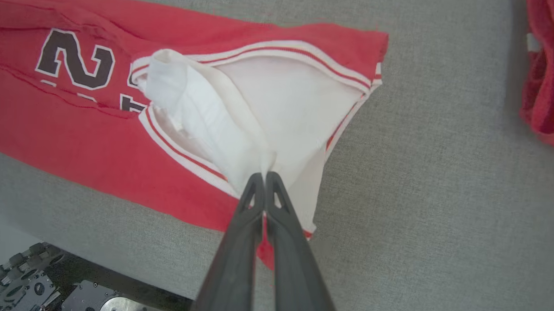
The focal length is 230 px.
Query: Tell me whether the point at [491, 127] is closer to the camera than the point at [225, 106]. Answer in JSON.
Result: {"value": false}
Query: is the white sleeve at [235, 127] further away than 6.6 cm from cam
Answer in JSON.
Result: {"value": true}
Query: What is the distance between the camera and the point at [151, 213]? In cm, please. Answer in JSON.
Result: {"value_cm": 19.1}
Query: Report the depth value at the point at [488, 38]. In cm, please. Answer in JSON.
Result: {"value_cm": 19.0}
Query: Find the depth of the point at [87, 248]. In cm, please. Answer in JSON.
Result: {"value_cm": 20.2}
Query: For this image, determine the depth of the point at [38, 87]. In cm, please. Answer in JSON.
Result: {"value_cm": 19.6}
